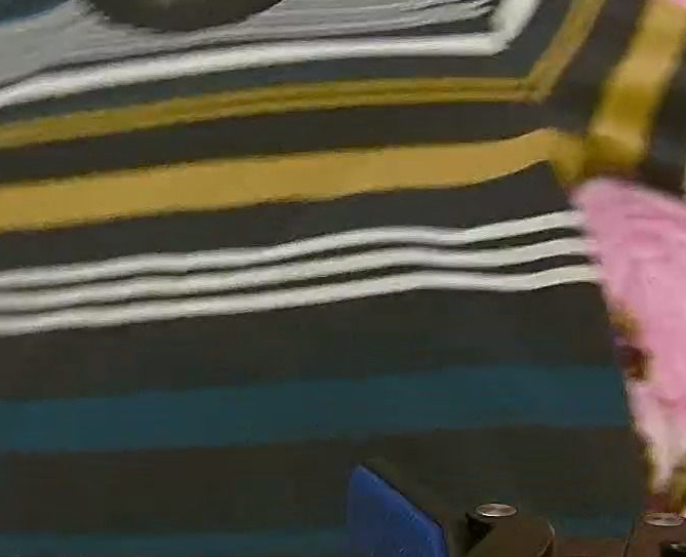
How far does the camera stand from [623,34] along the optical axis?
441mm

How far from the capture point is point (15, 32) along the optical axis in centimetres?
48.1

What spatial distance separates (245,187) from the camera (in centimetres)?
40.9

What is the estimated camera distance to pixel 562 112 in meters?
0.421

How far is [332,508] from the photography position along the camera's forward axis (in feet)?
1.043

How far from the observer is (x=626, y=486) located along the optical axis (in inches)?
12.55

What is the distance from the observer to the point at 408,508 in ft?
0.364

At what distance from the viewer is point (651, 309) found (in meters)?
0.361
